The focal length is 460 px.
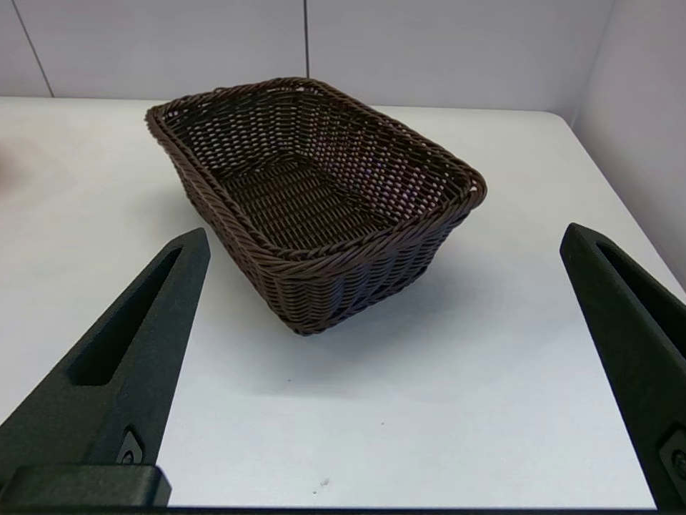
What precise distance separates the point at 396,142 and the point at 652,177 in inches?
11.06

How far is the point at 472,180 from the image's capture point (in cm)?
34.2

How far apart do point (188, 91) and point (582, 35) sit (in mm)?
542

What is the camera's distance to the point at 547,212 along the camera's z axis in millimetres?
460

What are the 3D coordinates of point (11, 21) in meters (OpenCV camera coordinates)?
(-0.452, -0.321, 0.625)

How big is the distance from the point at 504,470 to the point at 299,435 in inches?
4.69

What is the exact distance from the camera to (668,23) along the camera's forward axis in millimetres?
458

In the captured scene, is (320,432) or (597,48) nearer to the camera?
(320,432)

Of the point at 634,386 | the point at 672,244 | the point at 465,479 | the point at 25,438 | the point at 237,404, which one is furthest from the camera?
the point at 672,244

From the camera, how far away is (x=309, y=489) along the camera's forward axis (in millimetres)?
251

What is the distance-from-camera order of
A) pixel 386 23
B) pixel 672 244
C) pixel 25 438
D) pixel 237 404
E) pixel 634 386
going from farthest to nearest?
pixel 386 23 > pixel 672 244 > pixel 237 404 > pixel 634 386 > pixel 25 438

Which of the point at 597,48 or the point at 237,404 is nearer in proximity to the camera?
the point at 237,404

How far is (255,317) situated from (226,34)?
1.456 ft

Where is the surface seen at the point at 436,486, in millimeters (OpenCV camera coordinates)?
(51, 126, 253)

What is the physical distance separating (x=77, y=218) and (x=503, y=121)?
0.535 meters

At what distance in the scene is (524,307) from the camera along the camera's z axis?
0.359m

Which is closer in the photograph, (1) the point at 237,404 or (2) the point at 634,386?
(2) the point at 634,386

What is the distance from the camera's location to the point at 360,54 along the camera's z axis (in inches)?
24.60

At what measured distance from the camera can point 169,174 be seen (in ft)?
1.699

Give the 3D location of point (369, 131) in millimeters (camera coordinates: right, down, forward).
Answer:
(24, -117, 433)

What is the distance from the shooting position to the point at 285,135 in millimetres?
519

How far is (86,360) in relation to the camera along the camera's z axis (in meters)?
0.080

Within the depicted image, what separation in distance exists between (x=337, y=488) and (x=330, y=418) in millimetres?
44
